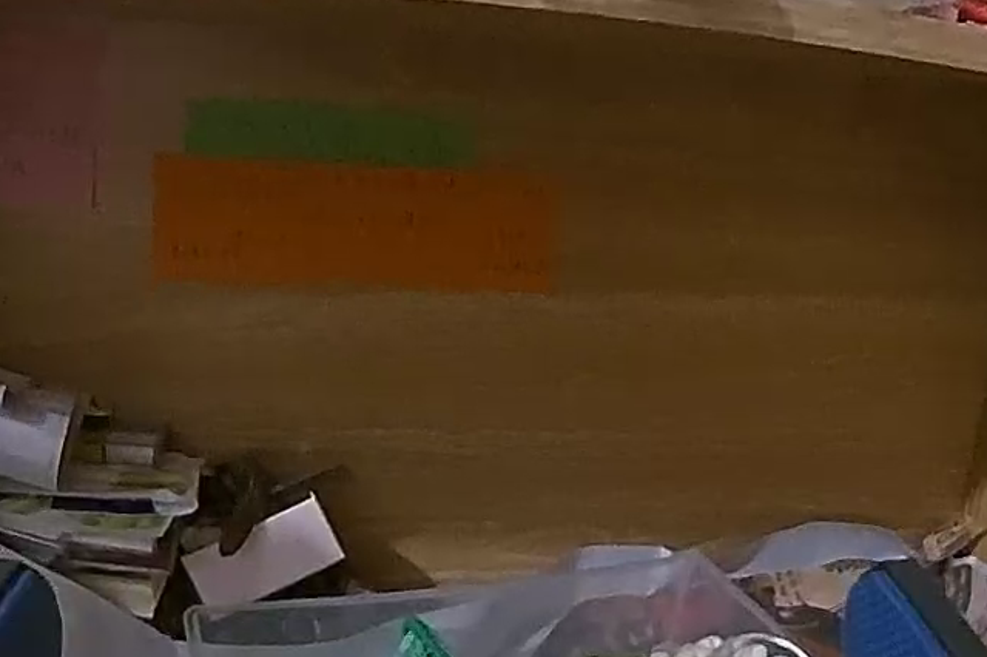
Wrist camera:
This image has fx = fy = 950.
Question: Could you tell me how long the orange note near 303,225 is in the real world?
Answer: 8.2 inches

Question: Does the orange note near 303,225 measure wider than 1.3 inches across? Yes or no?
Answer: Yes

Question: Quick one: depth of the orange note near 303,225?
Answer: 18.7 inches

